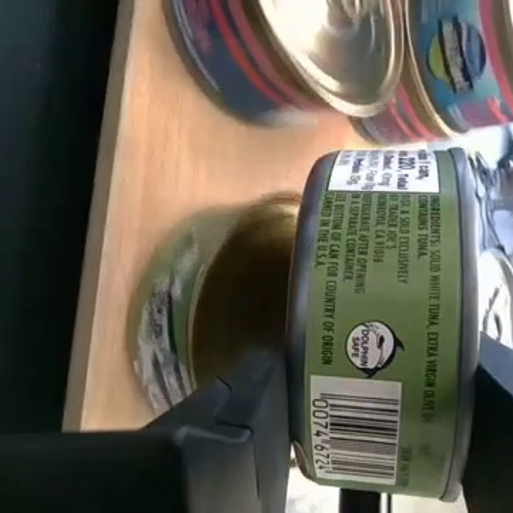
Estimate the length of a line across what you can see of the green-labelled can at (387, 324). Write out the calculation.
Physical span ≈ 3.2 cm
Endpoints: (287, 324), (476, 324)
Apparent span = 476 - 287 = 189 px
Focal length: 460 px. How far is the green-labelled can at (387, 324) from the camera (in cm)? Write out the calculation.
Depth = focal length * physical span / apparent span = 460 * 3.2 / 189 = 7.8 cm
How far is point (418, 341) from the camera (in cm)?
7.5
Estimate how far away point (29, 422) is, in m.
0.154
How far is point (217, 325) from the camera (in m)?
0.123
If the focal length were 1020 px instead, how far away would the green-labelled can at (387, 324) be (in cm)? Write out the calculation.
Depth = focal length * physical span / apparent span = 1020 * 3.2 / 189 = 17.3 cm
